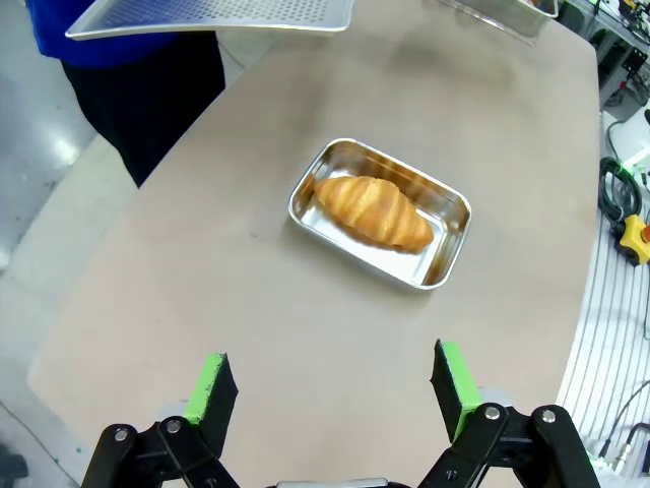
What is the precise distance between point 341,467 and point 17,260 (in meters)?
1.753

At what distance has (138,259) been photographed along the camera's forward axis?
1.326 ft

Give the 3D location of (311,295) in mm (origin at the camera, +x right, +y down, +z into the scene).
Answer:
(-16, 50, 403)

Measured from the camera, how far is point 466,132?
507mm

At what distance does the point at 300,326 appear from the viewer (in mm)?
390

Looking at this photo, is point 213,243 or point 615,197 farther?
point 615,197

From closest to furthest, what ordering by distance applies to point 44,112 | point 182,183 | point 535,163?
point 182,183
point 535,163
point 44,112

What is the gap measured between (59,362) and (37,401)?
4.005 ft

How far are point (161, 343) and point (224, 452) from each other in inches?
5.40

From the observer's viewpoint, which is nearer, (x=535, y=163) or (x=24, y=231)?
(x=535, y=163)

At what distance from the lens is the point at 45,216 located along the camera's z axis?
138.6 cm

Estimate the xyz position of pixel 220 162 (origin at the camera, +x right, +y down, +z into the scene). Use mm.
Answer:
(-136, -114, 459)

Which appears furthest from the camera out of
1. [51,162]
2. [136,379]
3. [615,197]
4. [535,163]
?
[51,162]

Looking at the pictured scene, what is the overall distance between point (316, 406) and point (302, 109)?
0.388m

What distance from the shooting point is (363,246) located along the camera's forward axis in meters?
0.426

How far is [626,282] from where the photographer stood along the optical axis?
59.0 cm

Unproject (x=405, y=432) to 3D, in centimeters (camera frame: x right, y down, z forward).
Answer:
(8.6, 19.5, 35.5)

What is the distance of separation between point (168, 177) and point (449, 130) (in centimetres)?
40.0

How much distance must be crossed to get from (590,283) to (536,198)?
269 mm

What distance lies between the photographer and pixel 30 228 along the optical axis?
53.59 inches

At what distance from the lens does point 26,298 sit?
4.078 feet

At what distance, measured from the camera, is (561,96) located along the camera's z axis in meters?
0.571
